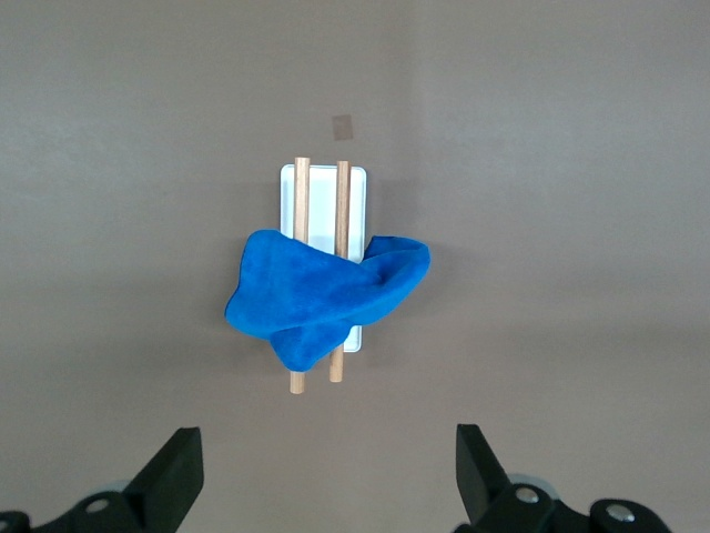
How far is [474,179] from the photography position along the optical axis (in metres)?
0.55

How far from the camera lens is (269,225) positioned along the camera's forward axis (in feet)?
1.80

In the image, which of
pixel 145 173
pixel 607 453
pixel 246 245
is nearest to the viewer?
pixel 246 245

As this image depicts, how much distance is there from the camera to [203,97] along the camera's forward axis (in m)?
0.52

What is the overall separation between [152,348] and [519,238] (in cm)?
50.7

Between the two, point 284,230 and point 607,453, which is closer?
point 284,230

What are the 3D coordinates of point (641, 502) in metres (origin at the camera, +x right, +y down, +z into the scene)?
(0.430, 0.350, 0.647)

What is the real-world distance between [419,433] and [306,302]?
1.033 ft

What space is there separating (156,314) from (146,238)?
10.0 cm

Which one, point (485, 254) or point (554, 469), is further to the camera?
point (554, 469)

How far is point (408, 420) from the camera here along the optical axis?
60.3 cm

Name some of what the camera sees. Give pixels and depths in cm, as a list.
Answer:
- towel (322,294): 40.9 cm
- rack (322,200): 45.9 cm

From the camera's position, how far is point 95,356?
1.838 ft

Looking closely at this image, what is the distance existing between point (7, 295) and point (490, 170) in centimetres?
63.7

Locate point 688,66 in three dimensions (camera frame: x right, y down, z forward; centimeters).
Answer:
(42.2, -26.3, 54.7)

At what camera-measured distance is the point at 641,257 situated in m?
0.58

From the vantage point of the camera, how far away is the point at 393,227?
21.96 inches

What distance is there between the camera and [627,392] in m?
0.62
